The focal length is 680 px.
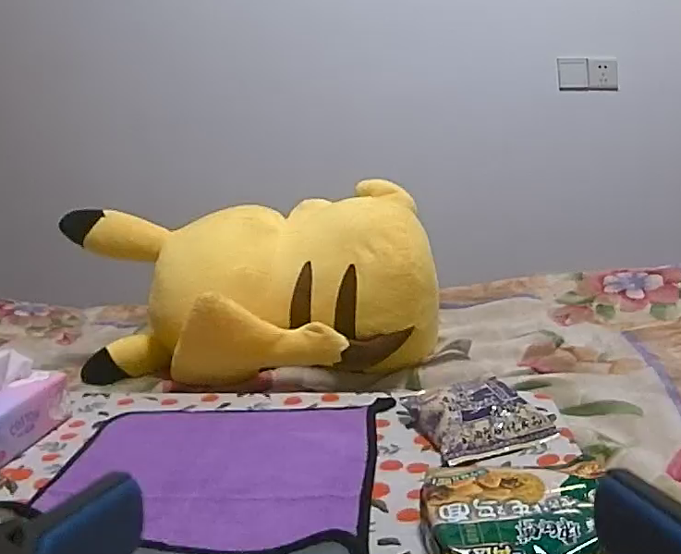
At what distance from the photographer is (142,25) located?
1914 millimetres

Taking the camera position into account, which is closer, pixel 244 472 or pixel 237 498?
pixel 237 498

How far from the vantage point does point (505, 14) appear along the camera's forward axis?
5.858ft

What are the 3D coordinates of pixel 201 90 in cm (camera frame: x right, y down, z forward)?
(-40.8, -54.9, 193.5)

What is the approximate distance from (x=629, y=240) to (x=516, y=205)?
352mm

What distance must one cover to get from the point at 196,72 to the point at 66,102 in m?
0.448

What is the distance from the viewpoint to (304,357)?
822 mm

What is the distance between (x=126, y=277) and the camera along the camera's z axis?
82.17 inches

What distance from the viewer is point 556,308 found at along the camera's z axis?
108.2cm

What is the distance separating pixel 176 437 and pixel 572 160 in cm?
151.2

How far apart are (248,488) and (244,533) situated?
0.235ft

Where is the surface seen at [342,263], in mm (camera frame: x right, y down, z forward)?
(2, -17, 853)

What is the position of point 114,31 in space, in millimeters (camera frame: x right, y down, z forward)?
(-696, -754, 1926)

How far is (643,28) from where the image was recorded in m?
1.734

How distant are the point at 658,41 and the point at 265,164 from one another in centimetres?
119.8

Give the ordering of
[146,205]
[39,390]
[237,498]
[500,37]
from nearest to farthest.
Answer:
[237,498] < [39,390] < [500,37] < [146,205]

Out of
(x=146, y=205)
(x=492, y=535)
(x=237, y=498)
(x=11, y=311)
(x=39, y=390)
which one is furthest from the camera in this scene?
(x=146, y=205)

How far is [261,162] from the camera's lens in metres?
1.961

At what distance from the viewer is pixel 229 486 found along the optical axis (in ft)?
1.875

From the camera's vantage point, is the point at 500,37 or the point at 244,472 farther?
the point at 500,37

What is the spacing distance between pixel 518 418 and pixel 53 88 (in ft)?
6.201

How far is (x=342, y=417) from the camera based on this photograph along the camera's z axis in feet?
2.303

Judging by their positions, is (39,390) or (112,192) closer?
(39,390)
